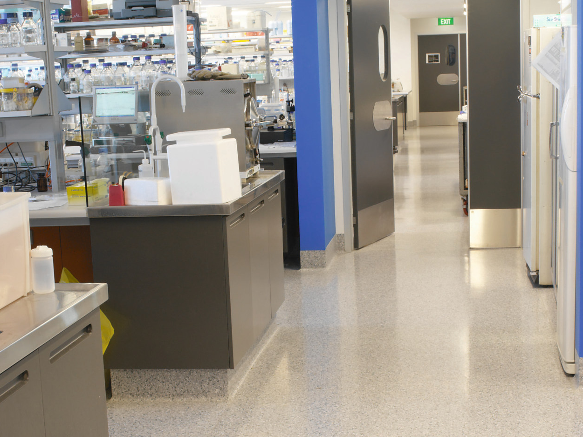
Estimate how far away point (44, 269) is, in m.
3.314
